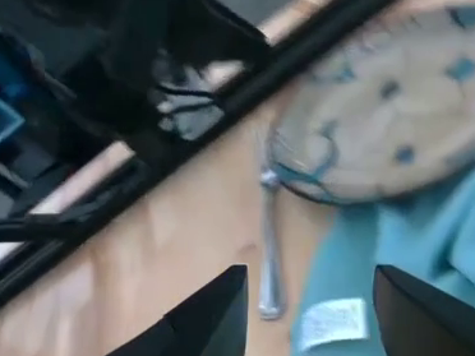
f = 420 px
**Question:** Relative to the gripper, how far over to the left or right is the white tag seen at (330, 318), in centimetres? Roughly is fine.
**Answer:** 2cm right

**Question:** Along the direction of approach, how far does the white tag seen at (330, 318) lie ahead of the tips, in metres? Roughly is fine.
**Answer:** 0.09m

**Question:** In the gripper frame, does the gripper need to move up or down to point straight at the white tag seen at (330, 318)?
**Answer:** down

